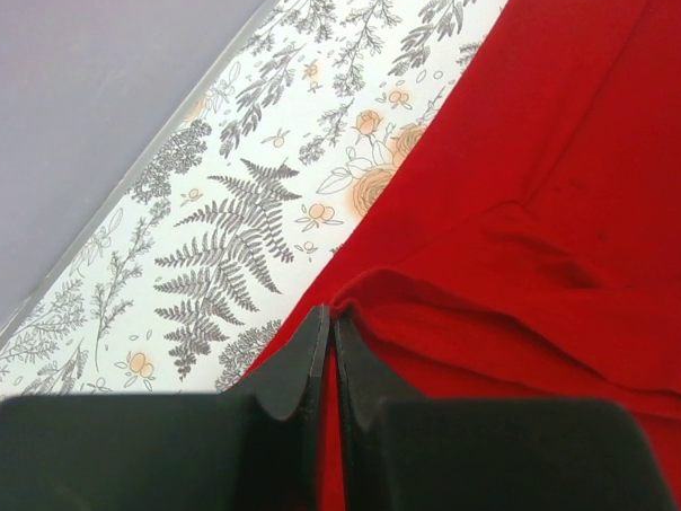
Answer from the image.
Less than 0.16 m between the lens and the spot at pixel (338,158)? no
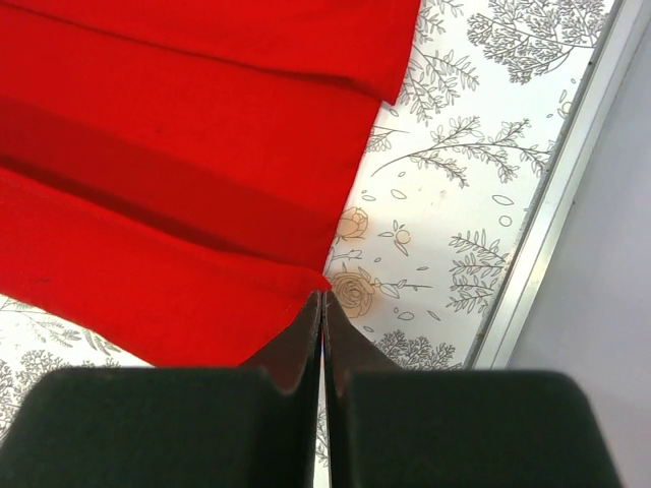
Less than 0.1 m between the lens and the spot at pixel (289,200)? no
